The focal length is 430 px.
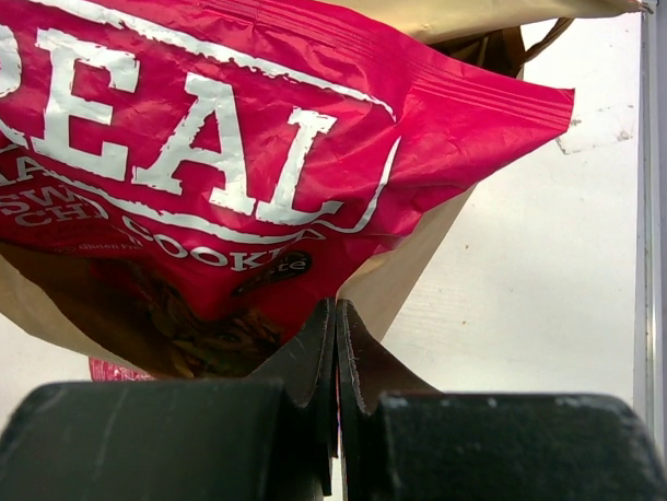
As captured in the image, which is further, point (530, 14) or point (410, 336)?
point (410, 336)

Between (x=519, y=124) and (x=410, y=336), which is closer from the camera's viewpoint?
(x=519, y=124)

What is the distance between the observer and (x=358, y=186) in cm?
11.0

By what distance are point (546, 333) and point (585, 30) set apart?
1.219 feet

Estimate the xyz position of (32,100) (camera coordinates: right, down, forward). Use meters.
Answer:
(-0.075, -0.037, 0.107)

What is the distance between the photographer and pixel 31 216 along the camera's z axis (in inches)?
5.70

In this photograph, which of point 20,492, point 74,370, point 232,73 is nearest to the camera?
point 20,492

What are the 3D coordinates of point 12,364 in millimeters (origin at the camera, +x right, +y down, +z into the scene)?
(-313, 111, 417)

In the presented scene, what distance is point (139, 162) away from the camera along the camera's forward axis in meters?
0.113

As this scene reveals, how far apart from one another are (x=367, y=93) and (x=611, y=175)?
0.471 m

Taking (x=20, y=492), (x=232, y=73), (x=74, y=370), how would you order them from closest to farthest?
(x=20, y=492), (x=232, y=73), (x=74, y=370)

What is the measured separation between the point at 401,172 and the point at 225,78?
50mm

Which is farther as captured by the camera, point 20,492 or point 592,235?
point 592,235

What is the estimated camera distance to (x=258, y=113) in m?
0.110

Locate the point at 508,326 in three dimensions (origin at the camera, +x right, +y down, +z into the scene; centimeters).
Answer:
(17.8, 7.7, 43.0)

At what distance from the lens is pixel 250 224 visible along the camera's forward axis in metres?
0.117

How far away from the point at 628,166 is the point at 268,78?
19.88 inches

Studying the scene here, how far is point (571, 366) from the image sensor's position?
421 millimetres

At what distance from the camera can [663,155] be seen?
492 millimetres

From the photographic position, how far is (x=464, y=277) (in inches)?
17.41

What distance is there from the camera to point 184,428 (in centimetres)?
3.2

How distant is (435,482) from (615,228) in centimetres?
52.1

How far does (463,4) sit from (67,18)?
0.332 feet
